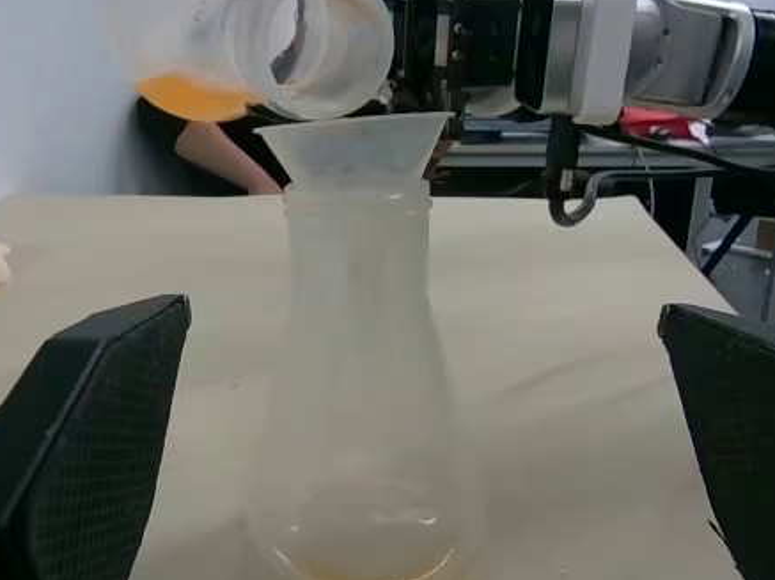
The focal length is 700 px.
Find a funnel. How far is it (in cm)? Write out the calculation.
Location: (353, 151)
Endpoints: (276, 159), (433, 144)
Apparent size = sqrt((433 - 276)^2 + (159 - 144)^2) = 158 px
Actual size: about 4.4 cm
Depth = focal length * actual size / apparent size = 700 * 4.4 / 158 = 19.5 cm
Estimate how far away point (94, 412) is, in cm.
6.9
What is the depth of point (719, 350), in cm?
8.5
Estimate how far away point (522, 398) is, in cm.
35.0
